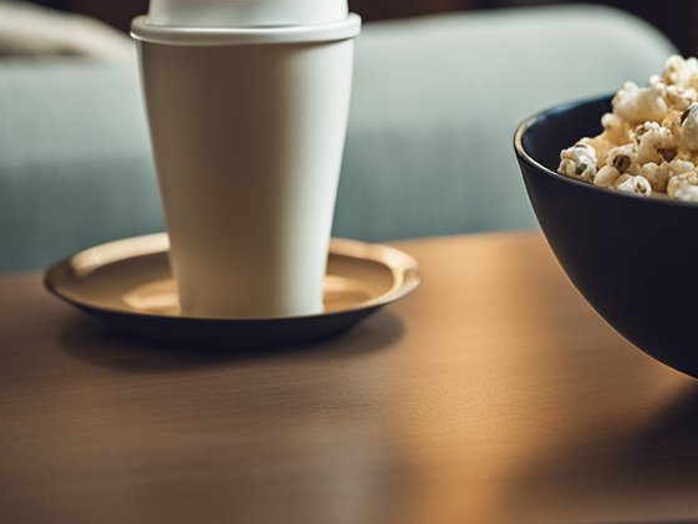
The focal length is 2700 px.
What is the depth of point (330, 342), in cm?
108.3
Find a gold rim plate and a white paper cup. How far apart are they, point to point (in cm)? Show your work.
Gold rim plate: pixel (161, 318), depth ≈ 106.6 cm
White paper cup: pixel (248, 135), depth ≈ 105.3 cm
Difference across the image ≈ 8.1 cm
Depth difference = 106.6 - 105.3 = 1.3 cm
Straight-line distance = √(difference across the image² + depth difference²) = √(8.1² + 1.3²) = 8.2 cm
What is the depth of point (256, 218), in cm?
107.3
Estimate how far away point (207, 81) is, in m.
1.043
